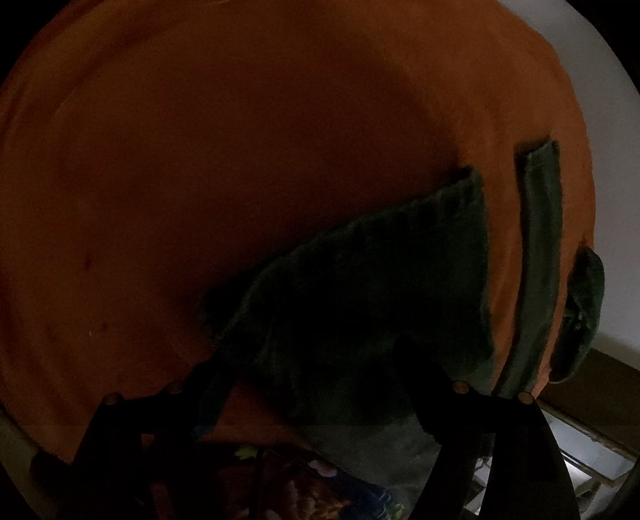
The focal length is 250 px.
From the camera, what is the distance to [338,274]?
10.0 centimetres

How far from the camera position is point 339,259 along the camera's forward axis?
0.098 meters

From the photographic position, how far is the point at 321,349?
10.4 centimetres

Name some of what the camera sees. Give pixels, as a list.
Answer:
- trouser leg (380,280)

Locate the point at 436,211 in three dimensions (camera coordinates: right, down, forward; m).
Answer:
(0.055, -0.028, 0.103)

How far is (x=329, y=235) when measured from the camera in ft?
0.315

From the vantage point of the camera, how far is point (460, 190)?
0.330 feet

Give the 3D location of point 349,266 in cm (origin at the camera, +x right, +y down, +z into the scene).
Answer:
(1.3, -0.2, 10.1)

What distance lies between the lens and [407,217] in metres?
0.100

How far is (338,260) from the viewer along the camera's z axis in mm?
98

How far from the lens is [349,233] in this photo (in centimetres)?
9.6
